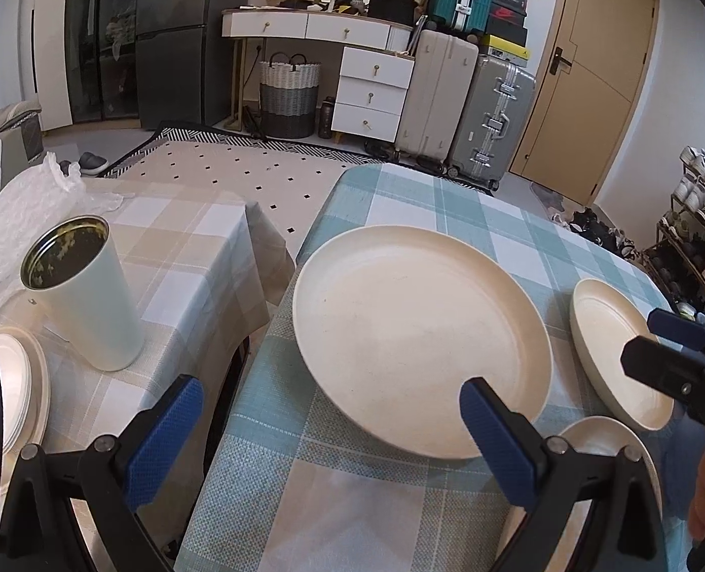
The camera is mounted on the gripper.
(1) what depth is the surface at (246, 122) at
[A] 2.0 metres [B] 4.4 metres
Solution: A
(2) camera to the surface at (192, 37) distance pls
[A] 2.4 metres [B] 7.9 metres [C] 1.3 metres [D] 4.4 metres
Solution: C
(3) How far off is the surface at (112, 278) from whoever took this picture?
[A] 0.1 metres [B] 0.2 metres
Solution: B
